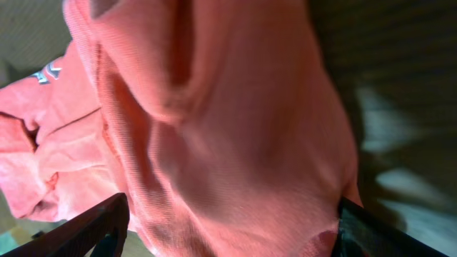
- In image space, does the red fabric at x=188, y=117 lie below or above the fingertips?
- above
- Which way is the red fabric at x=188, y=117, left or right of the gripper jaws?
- left
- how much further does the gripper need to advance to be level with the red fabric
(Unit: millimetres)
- 12 mm
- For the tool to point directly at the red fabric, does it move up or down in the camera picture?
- up
